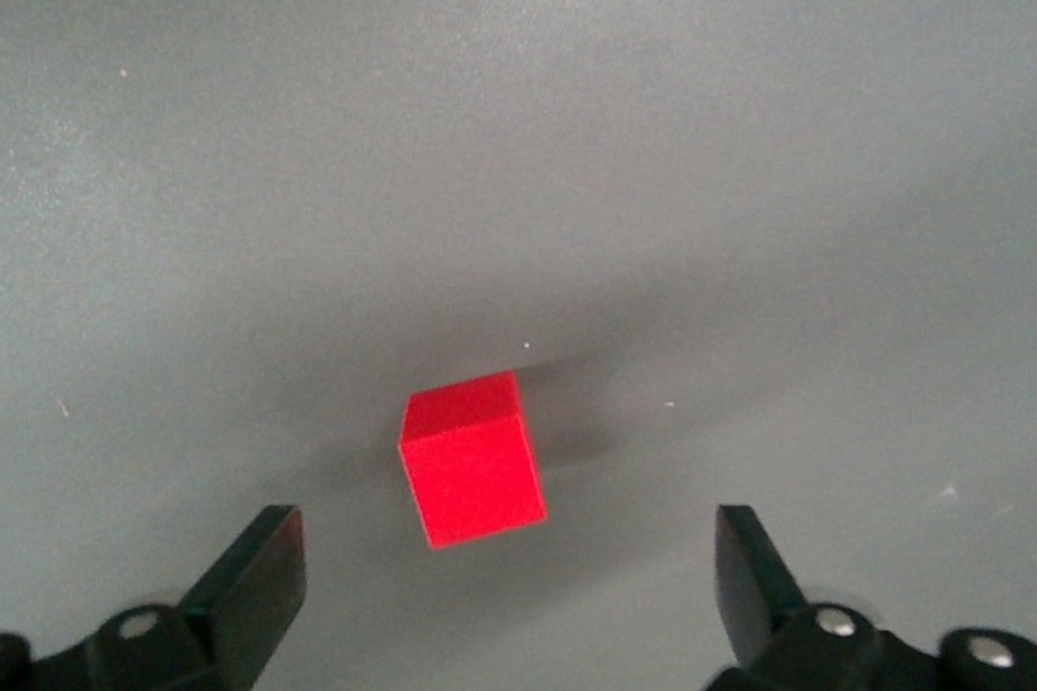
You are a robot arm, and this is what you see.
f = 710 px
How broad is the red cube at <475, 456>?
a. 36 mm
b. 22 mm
a
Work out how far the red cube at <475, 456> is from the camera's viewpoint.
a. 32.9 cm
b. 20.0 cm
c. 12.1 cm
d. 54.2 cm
b
